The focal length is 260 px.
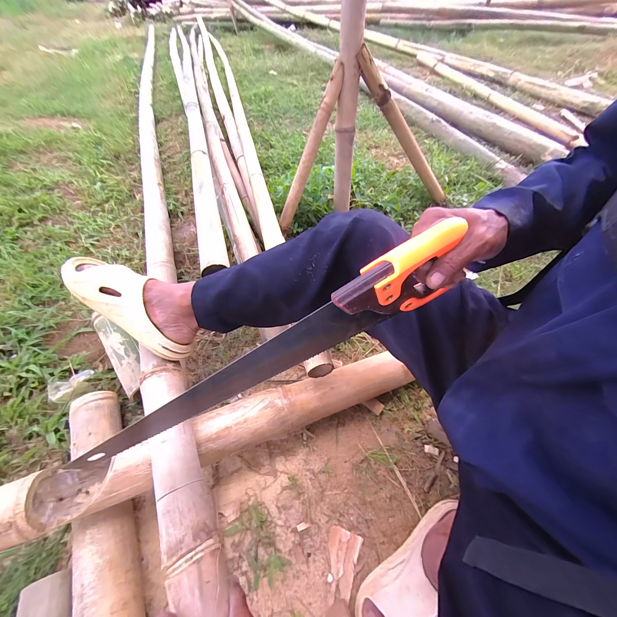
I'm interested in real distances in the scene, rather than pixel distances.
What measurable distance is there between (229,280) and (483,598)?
50.9 cm

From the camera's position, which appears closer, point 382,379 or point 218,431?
point 218,431

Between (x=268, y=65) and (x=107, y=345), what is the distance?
7.268 ft

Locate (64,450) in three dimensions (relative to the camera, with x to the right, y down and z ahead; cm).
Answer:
(-52.3, 30.5, 56.0)

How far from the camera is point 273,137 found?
1300 millimetres

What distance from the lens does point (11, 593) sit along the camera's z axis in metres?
0.419

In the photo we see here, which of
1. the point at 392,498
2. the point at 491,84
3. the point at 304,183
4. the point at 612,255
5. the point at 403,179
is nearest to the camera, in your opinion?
the point at 612,255

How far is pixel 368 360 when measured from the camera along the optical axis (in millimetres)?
633

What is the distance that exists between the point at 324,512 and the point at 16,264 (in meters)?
1.137

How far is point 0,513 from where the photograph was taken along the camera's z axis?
37.1cm

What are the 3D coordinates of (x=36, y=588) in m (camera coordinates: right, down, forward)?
(-0.401, 0.412, 0.384)

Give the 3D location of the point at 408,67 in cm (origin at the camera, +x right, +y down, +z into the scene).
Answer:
(70.1, -168.6, 182.5)

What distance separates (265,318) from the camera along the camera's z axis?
1.633 feet

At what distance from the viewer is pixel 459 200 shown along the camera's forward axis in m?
0.942

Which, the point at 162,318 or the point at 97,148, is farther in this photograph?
the point at 97,148

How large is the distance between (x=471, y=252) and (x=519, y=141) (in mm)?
1357

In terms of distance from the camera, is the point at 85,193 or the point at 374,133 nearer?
the point at 85,193

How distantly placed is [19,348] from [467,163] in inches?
64.46

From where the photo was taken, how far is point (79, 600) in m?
0.374

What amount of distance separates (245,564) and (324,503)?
16.6 centimetres

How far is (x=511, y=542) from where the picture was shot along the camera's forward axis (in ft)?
0.909

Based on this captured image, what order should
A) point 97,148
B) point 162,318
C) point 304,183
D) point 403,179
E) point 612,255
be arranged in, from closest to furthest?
1. point 612,255
2. point 162,318
3. point 304,183
4. point 403,179
5. point 97,148

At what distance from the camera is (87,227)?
964 millimetres
